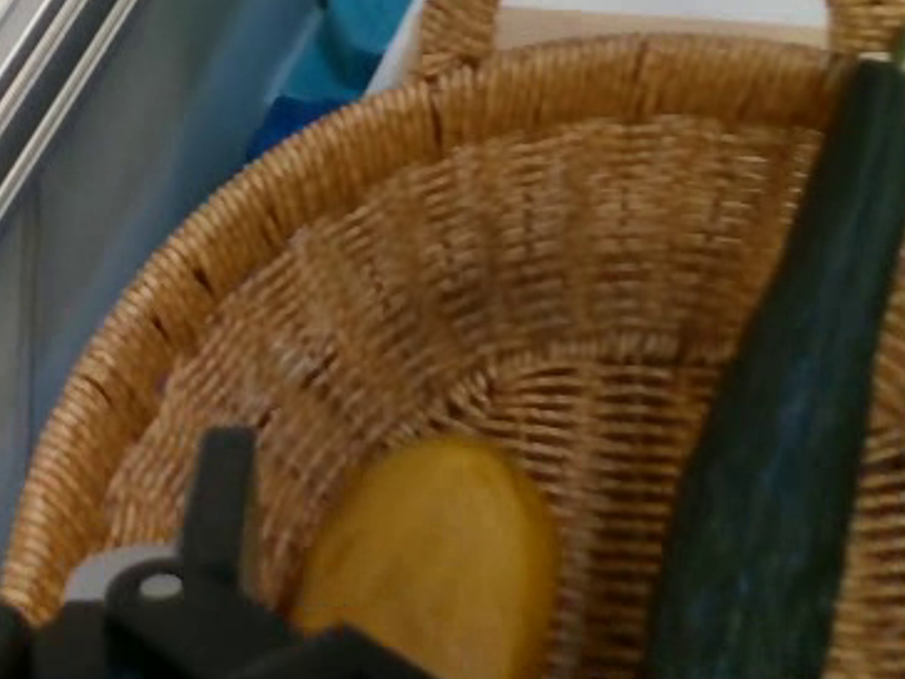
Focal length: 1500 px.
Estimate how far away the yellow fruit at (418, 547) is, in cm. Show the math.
Actual size: about 4.8 cm
Endpoints: (332, 511), (552, 603)
Size in pixels = sqrt((552 - 332)^2 + (603 - 511)^2) = 238 px
Depth = focal length * actual size / size in pixels = 1500 * 4.8 / 238 = 30.3 cm
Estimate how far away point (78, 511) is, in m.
0.313
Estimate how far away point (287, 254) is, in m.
0.353
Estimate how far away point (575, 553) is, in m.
0.355
